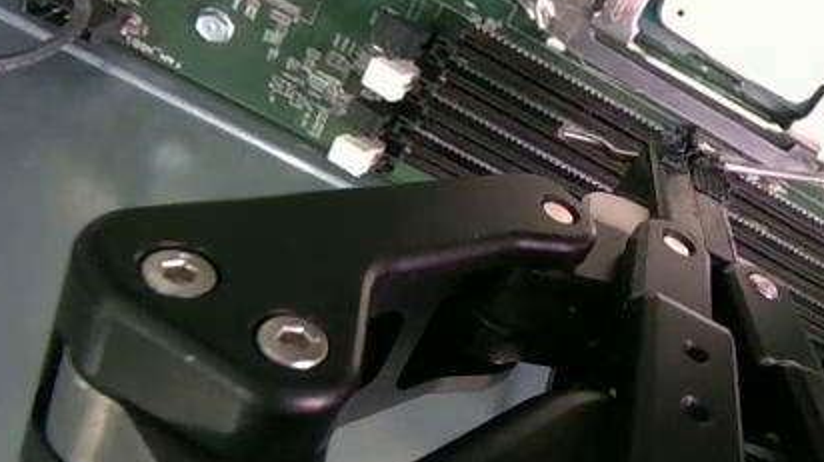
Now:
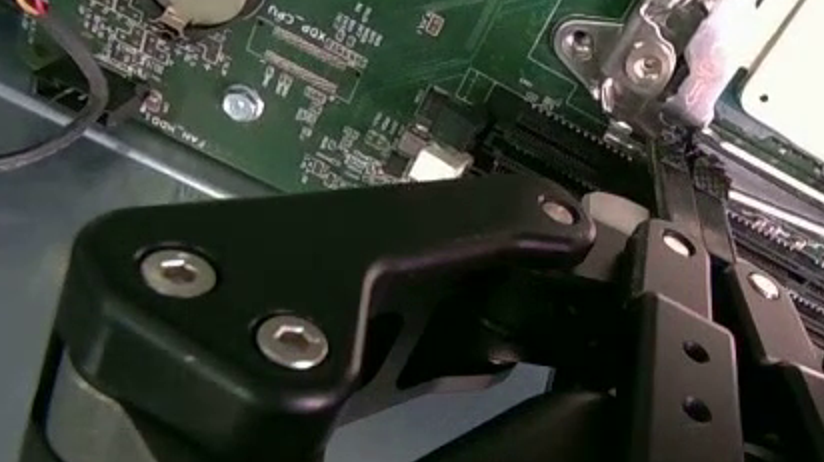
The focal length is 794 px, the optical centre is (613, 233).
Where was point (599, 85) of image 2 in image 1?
[534, 5]
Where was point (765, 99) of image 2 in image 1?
[681, 13]
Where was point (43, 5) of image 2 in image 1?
out of view
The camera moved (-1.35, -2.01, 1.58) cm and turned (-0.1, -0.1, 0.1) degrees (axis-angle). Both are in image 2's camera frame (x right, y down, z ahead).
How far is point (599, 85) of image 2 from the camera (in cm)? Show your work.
Match in image 1: (534, 5)
Lens distortion: small
Corrected for the turn = (534, 5) rotated by (0.1, 0.1, -0.1) degrees = (535, 4)
Shift in y = 4 - 85 = -81 px
Pixels from centre = 4 - 233 = -229 px
Depth = (focal length * move down - pixels from centre * move ahead) / shift = (794 * (-2.01) - (-229) * 1.58) / (-81) = (-1595.94 - (-361.82)) / (-81) = -1234.12 / (-81) = 15.2 cm
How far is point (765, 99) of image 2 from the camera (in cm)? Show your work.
Match in image 1: (681, 13)
Lens distortion: small
Corrected for the turn = (681, 13) rotated by (0.1, 0.1, -0.1) degrees = (682, 11)
Shift in y = 11 - 99 = -88 px
Pixels from centre = 11 - 233 = -222 px
Depth = (focal length * move down - pixels from centre * move ahead) / shift = (794 * (-2.01) - (-222) * 1.58) / (-88) = (-1595.94 - (-350.76)) / (-88) = -1245.18 / (-88) = 14.1 cm
